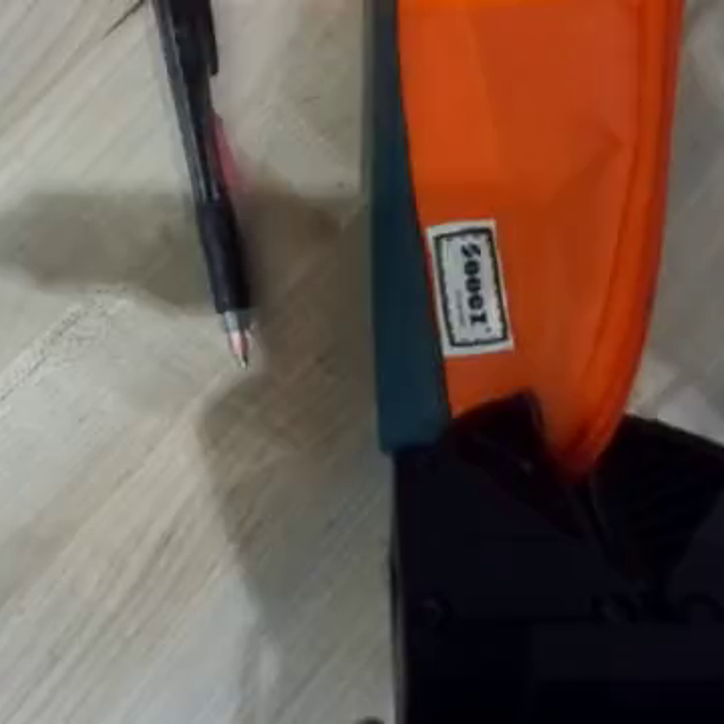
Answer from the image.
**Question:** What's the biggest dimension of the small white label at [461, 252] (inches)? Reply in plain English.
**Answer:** Estimated 1.3 inches.

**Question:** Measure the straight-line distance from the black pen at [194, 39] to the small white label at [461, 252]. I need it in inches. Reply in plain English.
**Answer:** Estimated: 4.2 inches.

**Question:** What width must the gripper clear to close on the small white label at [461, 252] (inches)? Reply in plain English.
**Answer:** I'd say 0.7 inches.

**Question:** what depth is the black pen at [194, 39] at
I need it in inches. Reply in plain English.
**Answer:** I'd say 8.7 inches.

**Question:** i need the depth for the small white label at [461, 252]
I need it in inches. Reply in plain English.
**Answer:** Its depth is about 7.6 inches.

